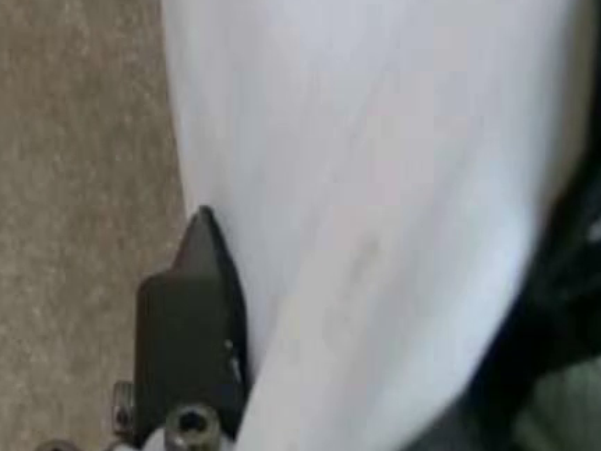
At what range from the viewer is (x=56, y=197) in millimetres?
311

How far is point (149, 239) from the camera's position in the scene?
0.332m

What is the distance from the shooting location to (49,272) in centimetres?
30.7

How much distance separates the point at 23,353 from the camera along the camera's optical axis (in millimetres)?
299

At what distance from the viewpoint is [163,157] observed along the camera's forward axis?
1.112ft

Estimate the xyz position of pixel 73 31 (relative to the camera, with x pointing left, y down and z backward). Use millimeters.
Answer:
(110, -71, -321)

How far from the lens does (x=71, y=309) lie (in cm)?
31.1

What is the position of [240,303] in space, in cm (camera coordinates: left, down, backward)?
(1.0, 1.0, -11.7)

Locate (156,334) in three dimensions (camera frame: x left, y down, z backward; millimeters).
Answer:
(23, 13, -109)

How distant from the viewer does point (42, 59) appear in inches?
12.31

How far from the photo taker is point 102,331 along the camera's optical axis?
318 mm

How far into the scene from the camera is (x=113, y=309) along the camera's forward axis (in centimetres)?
32.1
